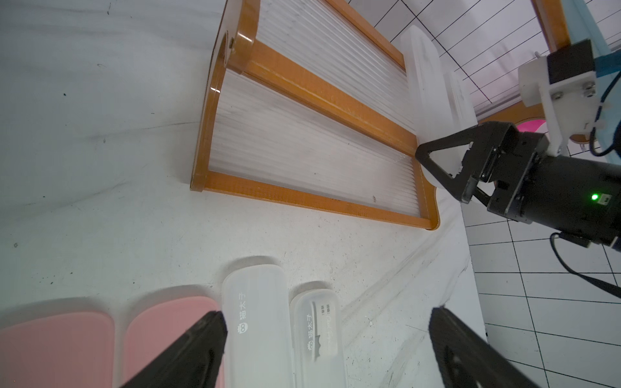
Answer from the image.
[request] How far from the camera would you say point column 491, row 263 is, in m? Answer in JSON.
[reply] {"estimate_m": 0.653}
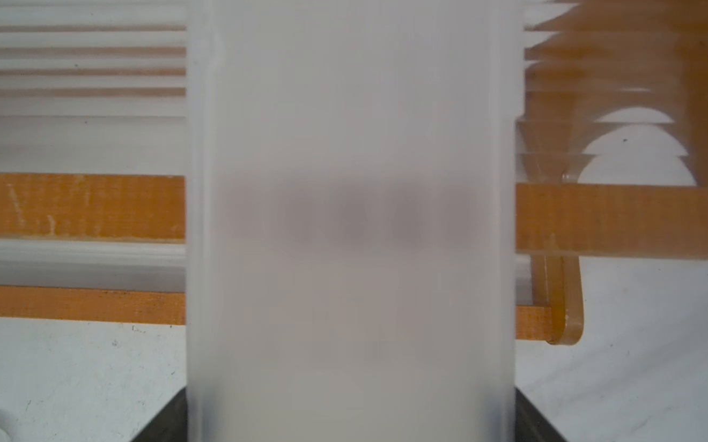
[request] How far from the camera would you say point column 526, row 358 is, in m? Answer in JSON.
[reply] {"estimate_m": 0.249}
